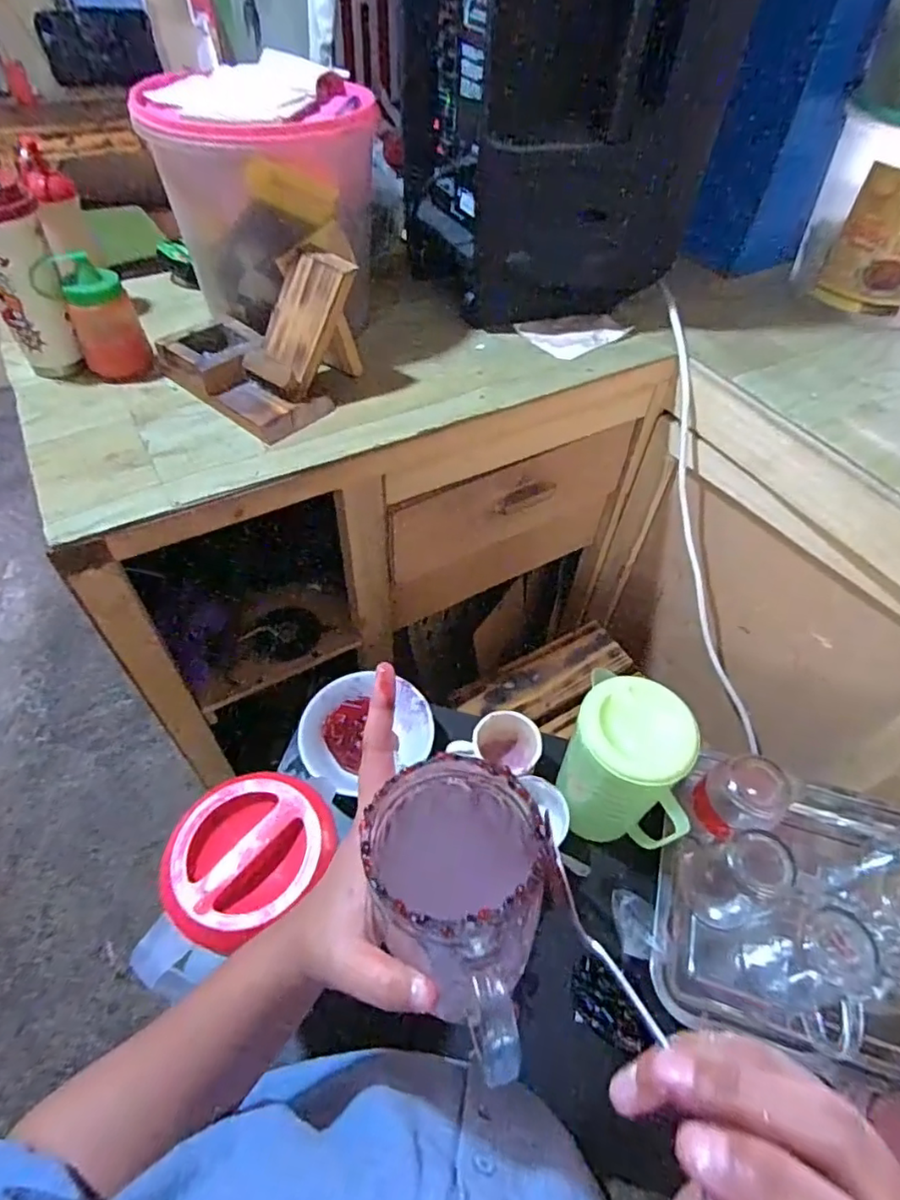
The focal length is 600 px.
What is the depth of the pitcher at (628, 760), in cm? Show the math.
Edge pixels: (641, 676), (641, 847)
Real size ~ 17.5 cm
Size in pixels = 847 - 676 = 171 px
Distance from the camera = focal length * real size / size in pixels = 600 * 17.5 / 171 = 61.4 cm
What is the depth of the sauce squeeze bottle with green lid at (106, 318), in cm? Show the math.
Edge pixels: (80, 252), (129, 382)
Real size ~ 15.9 cm
Size in pixels = sqrt((129 - 80)**2 + (382 - 252)**2) = 139 px
Distance from the camera = focal length * real size / size in pixels = 600 * 15.9 / 139 = 68.6 cm
